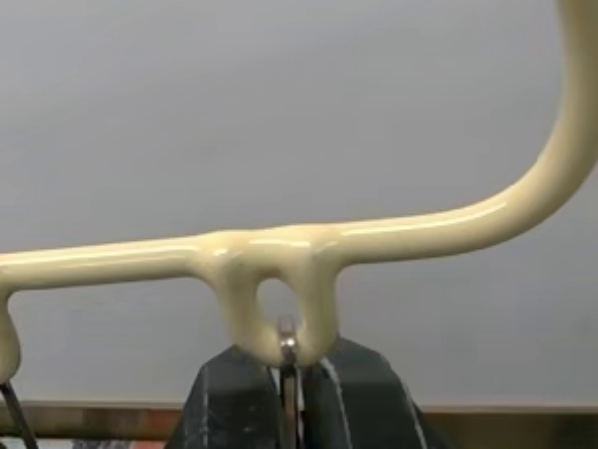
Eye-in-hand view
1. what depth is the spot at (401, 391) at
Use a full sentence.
The photo places the spot at (401, 391) at a depth of 0.081 m.
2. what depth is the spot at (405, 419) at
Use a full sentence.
The photo places the spot at (405, 419) at a depth of 0.077 m.
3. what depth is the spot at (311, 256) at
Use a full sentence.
The photo places the spot at (311, 256) at a depth of 0.087 m.
